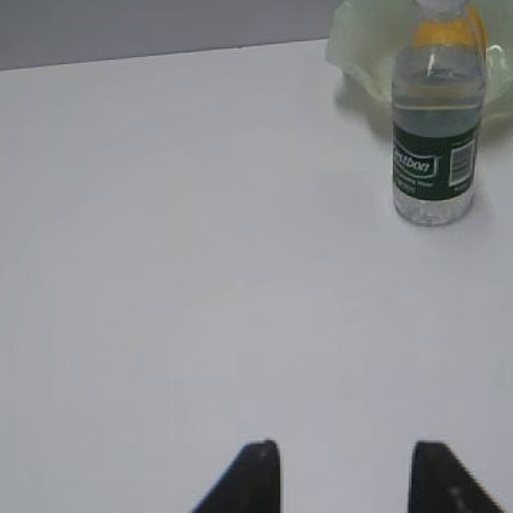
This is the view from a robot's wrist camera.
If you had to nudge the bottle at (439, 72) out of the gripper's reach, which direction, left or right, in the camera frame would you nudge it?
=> right
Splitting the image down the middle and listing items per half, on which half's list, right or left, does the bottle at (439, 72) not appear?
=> left
